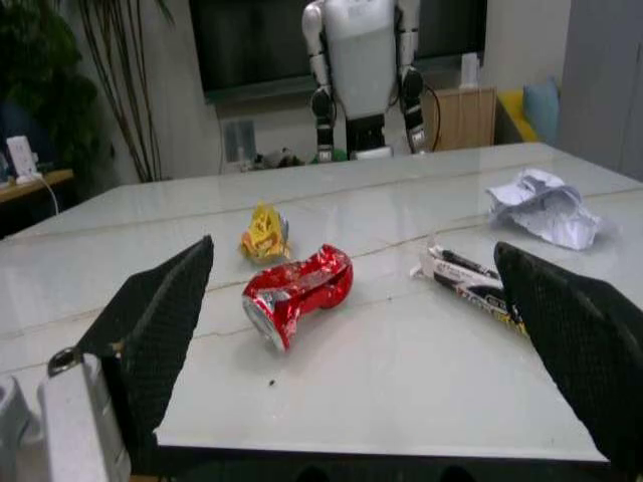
### Find the distance between the white paper @ (543, 206) and the camera. Report lengths in inches. Digits only.
16.9

### Is the red can @ (297, 291) nearer the camera than the yellow wrapper @ (265, 234) is? Return a boolean.
True

### Is pixel (298, 392) in front of pixel (385, 42), as seen from the camera? Return a boolean.
True

### Quick one: pixel (492, 166) nearer the lens than pixel (302, 337)? Return a boolean.
False

### How far from the camera would you say pixel (82, 426) is in inches? Digits only.
2.3

### Are the camera and pixel (252, 432) more than 5.7 inches apart? Return a boolean.
True

### What's the camera's distance to pixel (369, 25) in inches? Digits only.
35.9

### From the white paper @ (543, 206), how far is the red can @ (297, 291) in inches? Digits only.
13.6

